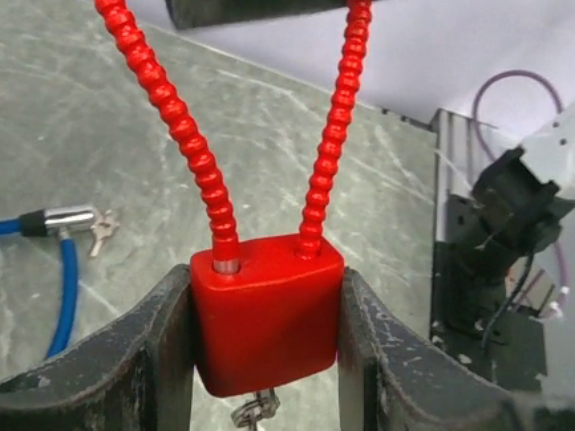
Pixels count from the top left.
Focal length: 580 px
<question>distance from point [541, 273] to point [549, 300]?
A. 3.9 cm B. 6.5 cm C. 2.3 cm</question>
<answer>A</answer>
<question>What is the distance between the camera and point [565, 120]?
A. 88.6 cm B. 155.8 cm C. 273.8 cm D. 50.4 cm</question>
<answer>D</answer>
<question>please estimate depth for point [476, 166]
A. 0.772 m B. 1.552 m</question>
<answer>A</answer>
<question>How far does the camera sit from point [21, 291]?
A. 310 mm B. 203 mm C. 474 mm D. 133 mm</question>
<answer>C</answer>
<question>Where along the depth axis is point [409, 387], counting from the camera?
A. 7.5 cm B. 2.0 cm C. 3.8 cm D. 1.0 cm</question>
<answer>A</answer>
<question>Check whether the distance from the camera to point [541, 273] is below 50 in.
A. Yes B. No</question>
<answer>A</answer>
